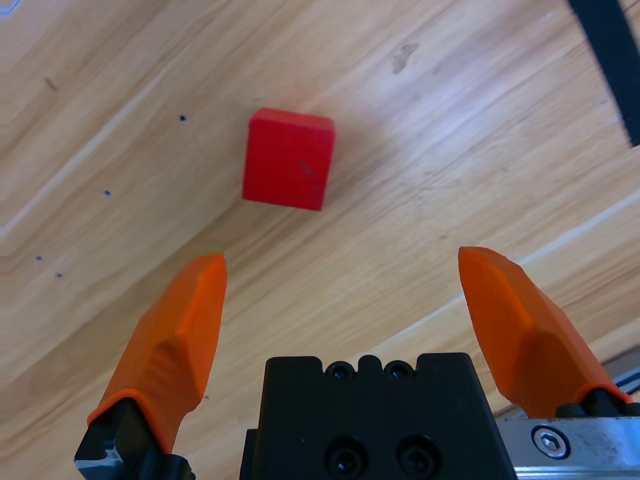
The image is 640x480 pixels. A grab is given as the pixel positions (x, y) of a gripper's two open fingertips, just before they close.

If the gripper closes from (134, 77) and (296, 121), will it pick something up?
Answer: No

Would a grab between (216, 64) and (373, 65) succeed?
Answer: No

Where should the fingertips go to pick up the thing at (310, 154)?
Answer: [[234, 143], [348, 162]]

